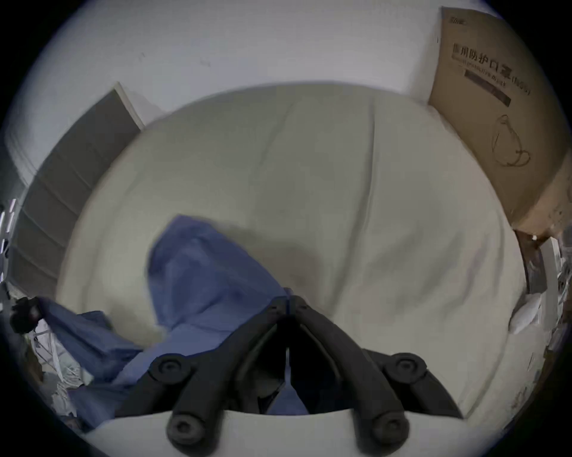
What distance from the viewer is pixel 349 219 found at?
194 millimetres

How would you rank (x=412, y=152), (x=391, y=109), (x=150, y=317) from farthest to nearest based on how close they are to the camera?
1. (x=391, y=109)
2. (x=412, y=152)
3. (x=150, y=317)

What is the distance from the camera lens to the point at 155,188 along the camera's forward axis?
297 millimetres

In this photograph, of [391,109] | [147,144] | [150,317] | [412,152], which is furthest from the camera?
[147,144]

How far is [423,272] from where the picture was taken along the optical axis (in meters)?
0.15

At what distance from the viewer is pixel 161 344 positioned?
142 mm

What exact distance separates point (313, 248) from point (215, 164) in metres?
0.24

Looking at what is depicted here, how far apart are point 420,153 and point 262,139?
31.6 centimetres

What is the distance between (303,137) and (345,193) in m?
0.15

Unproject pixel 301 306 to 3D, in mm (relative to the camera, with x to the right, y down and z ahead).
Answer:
(9, 45, 90)

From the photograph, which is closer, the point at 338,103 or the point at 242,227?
the point at 242,227

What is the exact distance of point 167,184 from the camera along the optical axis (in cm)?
29.2

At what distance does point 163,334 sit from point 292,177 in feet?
0.92

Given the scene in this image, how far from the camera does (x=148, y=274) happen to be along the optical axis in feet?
0.62

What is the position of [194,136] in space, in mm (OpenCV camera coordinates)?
(-257, -262, 389)

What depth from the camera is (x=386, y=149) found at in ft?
0.82

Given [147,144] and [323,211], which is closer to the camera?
[323,211]

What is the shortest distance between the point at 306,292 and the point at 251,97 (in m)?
0.66

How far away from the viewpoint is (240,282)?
0.555ft

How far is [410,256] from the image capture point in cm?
15.9

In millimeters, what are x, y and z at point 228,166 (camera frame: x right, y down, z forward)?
(-102, -110, 277)

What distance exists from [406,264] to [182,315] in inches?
10.43

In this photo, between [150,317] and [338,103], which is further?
[338,103]
